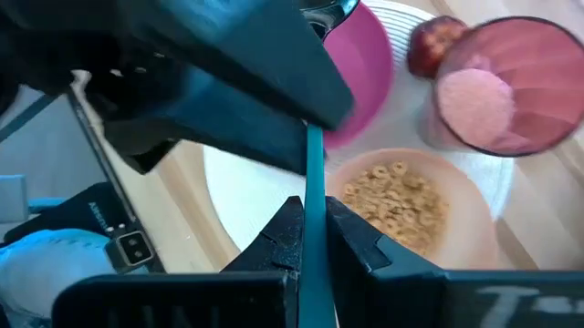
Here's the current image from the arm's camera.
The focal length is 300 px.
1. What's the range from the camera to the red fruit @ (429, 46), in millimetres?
275 millimetres
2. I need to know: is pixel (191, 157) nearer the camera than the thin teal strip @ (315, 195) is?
no
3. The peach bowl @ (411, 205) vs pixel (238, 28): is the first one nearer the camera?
no
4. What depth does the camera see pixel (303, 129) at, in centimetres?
11 centimetres
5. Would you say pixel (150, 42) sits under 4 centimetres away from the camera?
no
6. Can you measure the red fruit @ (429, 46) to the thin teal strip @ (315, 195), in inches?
10 inches
